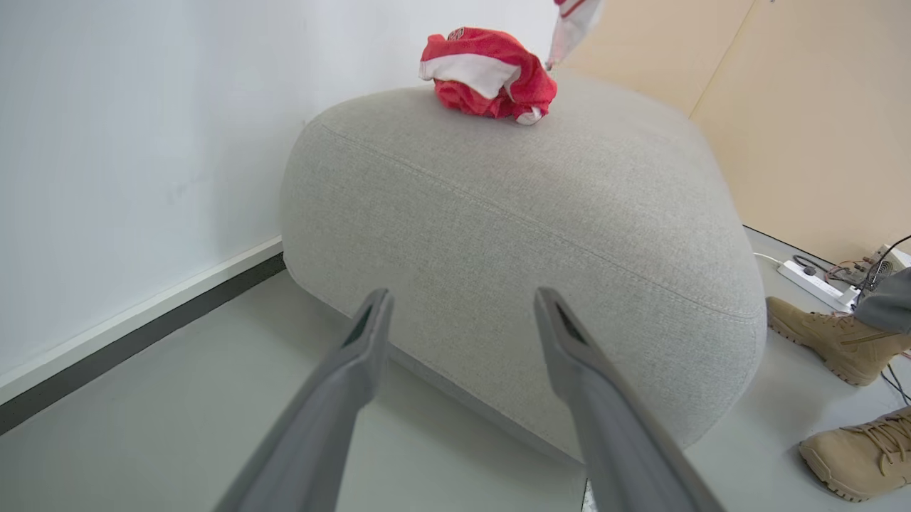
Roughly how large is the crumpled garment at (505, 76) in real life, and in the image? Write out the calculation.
True size ≈ 16.1 cm
Edge pixels: (420, 60), (556, 86)
Size in the image = sqrt((556 - 420)^2 + (86 - 60)^2) = 138 px
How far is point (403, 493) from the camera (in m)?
0.411
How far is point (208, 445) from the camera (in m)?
0.398
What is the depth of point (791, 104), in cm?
117.0
